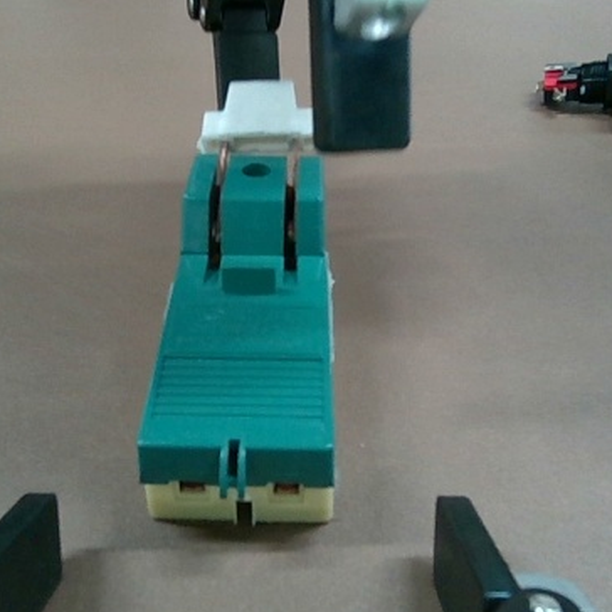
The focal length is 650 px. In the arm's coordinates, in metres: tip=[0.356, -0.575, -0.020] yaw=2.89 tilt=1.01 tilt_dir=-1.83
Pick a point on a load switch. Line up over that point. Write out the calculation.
Load switch: pixel (242, 367)
Going straight down, the gripper lands at: (245, 536)
Error right in the picture ≈ 0.000 m
Error up in the picture ≈ 0.022 m
Picture right, in the arm's axes = (cos(yaw), sin(yaw)) = (cos(2.89), sin(2.89)) = (-0.969, 0.249)
Picture up, in the arm's axes = (-sin(yaw), cos(yaw)) = (-0.249, -0.969)
Move = error right × picture right + error up × picture up = 0.000 × (-0.969, 0.249) + 0.022 × (-0.249, -0.969) = (-0.005, -0.021) m
Target = tip + move = (0.356, -0.575) + (-0.005, -0.021) = (0.351, -0.596) m
Length of the move = √((-0.005)² + (-0.021)²) = 0.022 m
Already lined up (within 0.02 m)? 0.022 ≥ 0.02, so no
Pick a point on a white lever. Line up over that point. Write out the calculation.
White lever: pixel (253, 116)
Going straight down, the gripper lands at: (245, 536)
Error right in the picture ≈ 0.001 m
Error up in the picture ≈ 0.113 m
Picture right, in the arm's axes = (cos(yaw), sin(yaw)) = (cos(2.89), sin(2.89)) = (-0.969, 0.249)
Picture up, in the arm's axes = (-sin(yaw), cos(yaw)) = (-0.249, -0.969)
Move = error right × picture right + error up × picture up = 0.001 × (-0.969, 0.249) + 0.113 × (-0.249, -0.969) = (-0.029, -0.109) m
Target = tip + move = (0.356, -0.575) + (-0.029, -0.109) = (0.327, -0.684) m
Length of the move = √((-0.029)² + (-0.109)²) = 0.113 m
Already lined up (within 0.02 m)? 0.113 ≥ 0.02, so no
